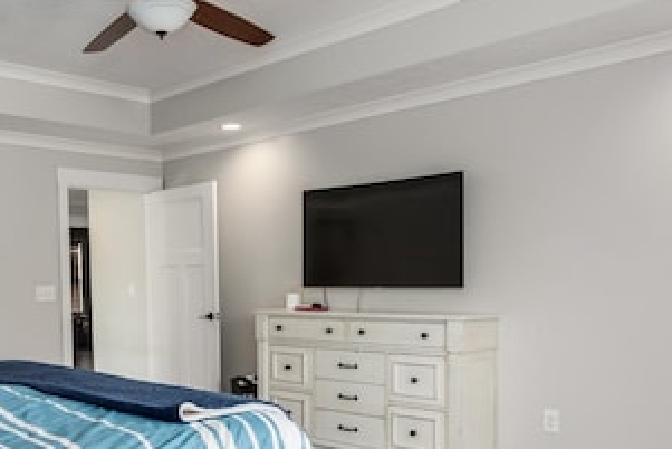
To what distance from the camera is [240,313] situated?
17.0 feet

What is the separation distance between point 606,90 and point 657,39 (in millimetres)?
298

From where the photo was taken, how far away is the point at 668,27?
3436 millimetres

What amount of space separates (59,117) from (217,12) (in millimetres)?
2107

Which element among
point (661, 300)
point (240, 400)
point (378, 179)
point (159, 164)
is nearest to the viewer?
point (240, 400)

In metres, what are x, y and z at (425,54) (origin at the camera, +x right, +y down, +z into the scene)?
(0.39, -0.81, 3.58)

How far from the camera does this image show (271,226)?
5009 millimetres

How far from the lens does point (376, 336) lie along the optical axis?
13.0ft

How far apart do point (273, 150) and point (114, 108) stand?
1.14 meters

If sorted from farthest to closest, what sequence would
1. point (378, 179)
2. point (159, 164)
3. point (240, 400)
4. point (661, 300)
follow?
1. point (159, 164)
2. point (378, 179)
3. point (661, 300)
4. point (240, 400)

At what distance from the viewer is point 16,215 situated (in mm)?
4537

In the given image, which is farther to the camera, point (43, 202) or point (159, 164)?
point (159, 164)

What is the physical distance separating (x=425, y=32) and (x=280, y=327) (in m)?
1.91

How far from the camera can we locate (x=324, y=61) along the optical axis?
3.93 m

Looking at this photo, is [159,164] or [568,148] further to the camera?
[159,164]

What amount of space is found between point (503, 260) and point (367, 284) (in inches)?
31.5

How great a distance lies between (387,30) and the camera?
12.1 feet

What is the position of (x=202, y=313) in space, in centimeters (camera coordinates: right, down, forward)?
(-96, 63, 490)

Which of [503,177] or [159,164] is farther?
[159,164]

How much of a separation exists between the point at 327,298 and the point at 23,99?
2.30 m

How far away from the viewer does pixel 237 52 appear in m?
4.07

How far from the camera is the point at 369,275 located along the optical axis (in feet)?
14.4

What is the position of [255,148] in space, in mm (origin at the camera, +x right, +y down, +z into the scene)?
(-600, -545, 5109)
